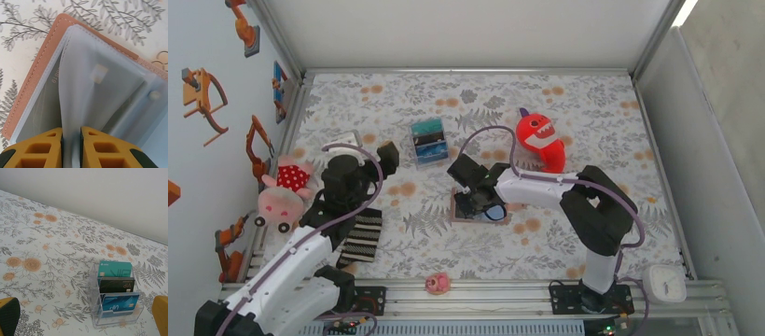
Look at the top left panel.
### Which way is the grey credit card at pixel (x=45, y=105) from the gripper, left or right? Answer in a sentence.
Compared with the jaws, the grey credit card at pixel (x=45, y=105) is off to the left.

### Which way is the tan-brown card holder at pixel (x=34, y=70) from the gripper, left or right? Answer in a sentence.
Compared with the jaws, the tan-brown card holder at pixel (x=34, y=70) is off to the left.

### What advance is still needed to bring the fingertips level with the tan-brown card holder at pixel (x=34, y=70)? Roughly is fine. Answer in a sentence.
Measured along the approach axis, the fingertips are short of the tan-brown card holder at pixel (x=34, y=70) by 3 centimeters.

